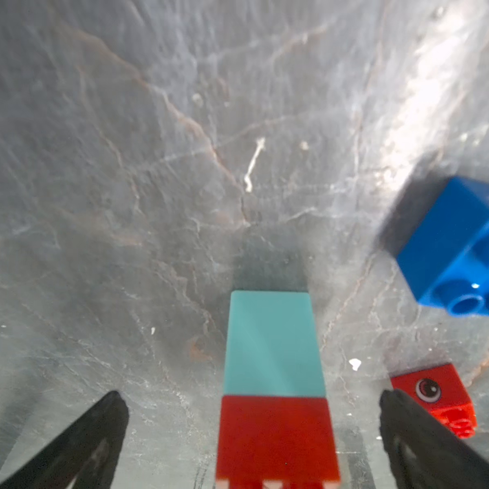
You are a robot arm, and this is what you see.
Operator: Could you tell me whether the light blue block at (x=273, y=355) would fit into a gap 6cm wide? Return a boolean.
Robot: true
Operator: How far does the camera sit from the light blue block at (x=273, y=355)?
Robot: approx. 89mm
